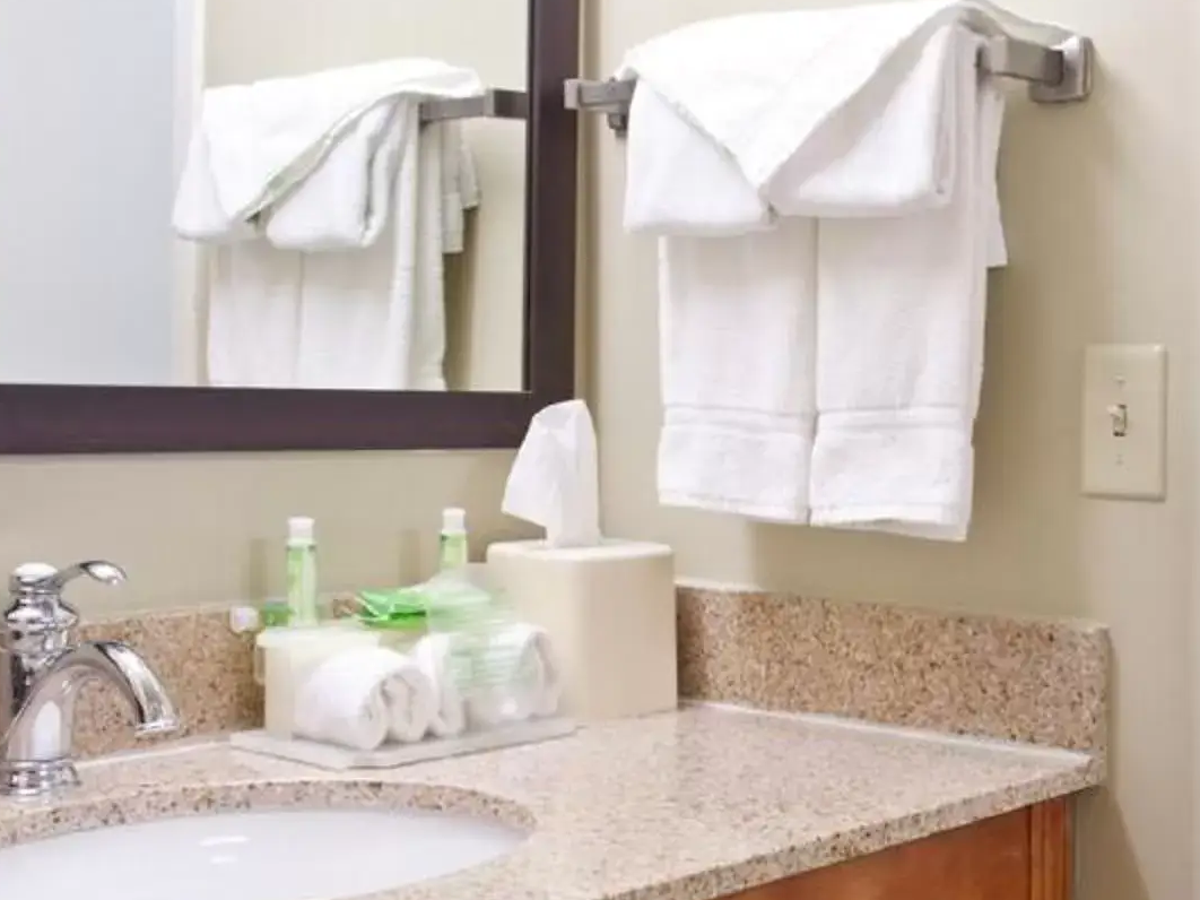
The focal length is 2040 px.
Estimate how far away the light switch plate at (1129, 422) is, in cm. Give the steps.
Edge pixels: (1125, 344), (1123, 499)
Physical size ≈ 12.0 cm
Size in the image = √((1125 - 1123)² + (499 - 344)²) = 155 px
Depth = focal length · physical size / size in the image = 2040 · 12.0 / 155 = 157.9 cm
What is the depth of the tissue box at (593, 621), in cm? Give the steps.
Edge pixels: (485, 579), (675, 580)
Physical size ≈ 15.7 cm
Size in the image = √((675 - 485)² + (580 - 579)²) = 190 px
Depth = focal length · physical size / size in the image = 2040 · 15.7 / 190 = 168.6 cm
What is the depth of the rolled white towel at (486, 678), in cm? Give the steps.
Edge pixels: (419, 667), (548, 643)
Physical size ≈ 10.3 cm
Size in the image = √((548 - 419)² + (667 - 643)²) = 131 px
Depth = focal length · physical size / size in the image = 2040 · 10.3 / 131 = 160.4 cm
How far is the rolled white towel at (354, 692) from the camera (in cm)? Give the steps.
Edge pixels: (293, 709), (434, 709)
Physical size ≈ 10.5 cm
Size in the image = 434 - 293 = 141 px
Depth = focal length · physical size / size in the image = 2040 · 10.5 / 141 = 151.9 cm
